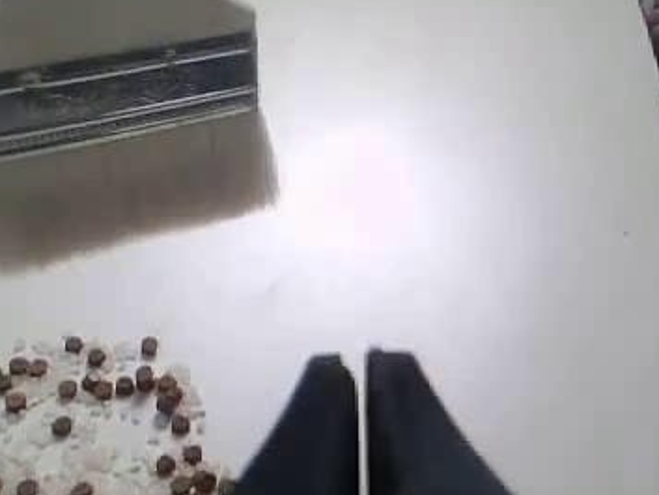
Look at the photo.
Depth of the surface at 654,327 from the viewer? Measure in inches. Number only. 17.8
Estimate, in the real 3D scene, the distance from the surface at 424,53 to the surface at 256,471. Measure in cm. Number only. 55.8
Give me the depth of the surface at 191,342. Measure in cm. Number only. 41.0
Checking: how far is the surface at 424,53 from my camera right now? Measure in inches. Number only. 24.4
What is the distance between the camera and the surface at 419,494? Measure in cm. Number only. 8.4
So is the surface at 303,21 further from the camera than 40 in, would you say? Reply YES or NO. NO
